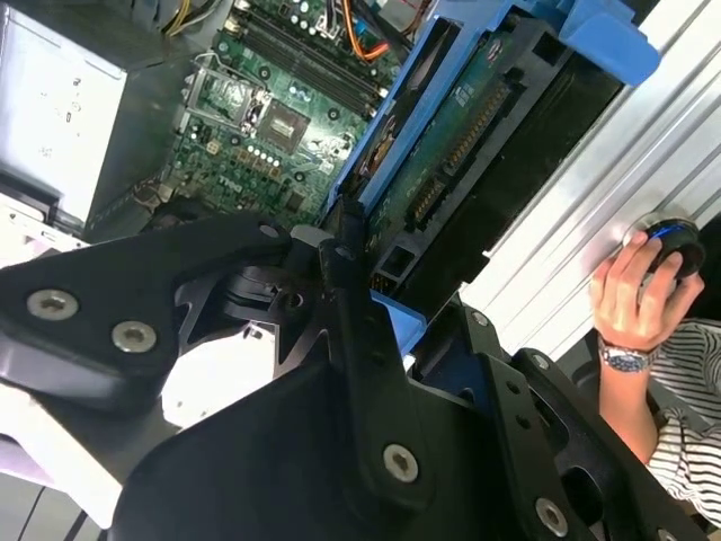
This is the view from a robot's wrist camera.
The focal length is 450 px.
**If I'm looking through this camera, how far away is the spot at (x=576, y=426)?**
About 0.104m.

**If I'm looking through this camera, how far away is the spot at (x=590, y=295)?**
About 0.532m.

**If I'm looking through this camera, how far away is the spot at (x=527, y=95)?**
About 0.099m.

